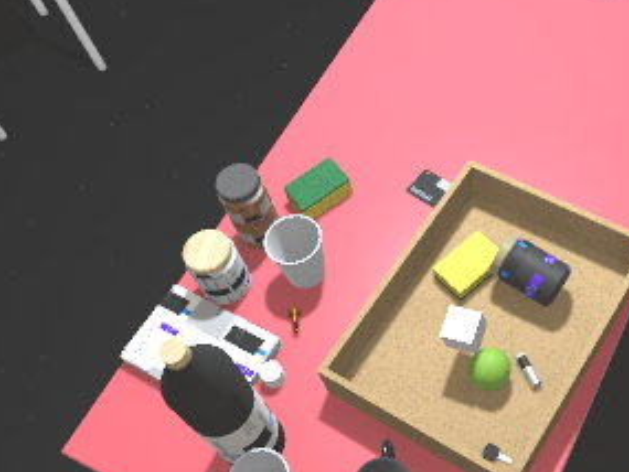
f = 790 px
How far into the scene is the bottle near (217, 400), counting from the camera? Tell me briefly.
Around 880 mm.

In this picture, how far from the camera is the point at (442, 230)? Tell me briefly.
I'd estimate 1194 mm.

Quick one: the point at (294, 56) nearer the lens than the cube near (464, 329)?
No

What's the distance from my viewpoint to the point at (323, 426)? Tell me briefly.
1087 mm.

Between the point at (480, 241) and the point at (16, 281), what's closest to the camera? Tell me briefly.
That's the point at (480, 241).

